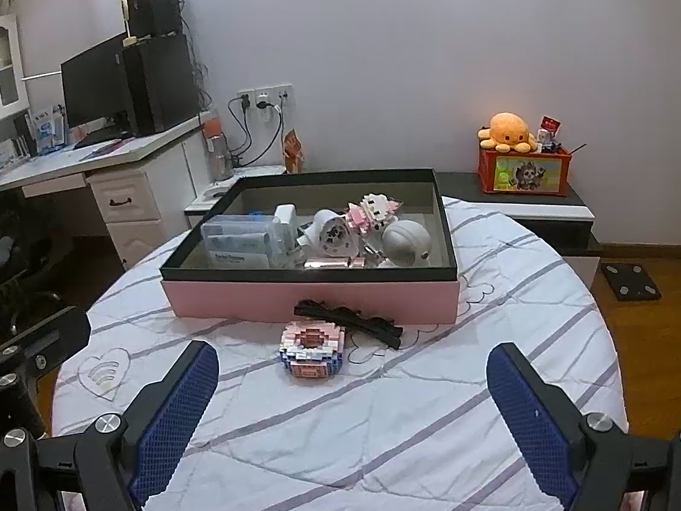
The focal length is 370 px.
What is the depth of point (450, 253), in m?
0.333
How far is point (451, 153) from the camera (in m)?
1.436
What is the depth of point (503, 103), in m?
1.290
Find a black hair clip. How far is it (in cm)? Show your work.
Location: (379, 328)
Endpoints: (299, 302), (400, 337)
Size in the image = √((400 - 299)² + (337 - 302)²) = 107 px
Real size ≈ 9.1 cm
Depth = focal length · real size / size in the image = 370 · 9.1 / 107 = 31.5 cm
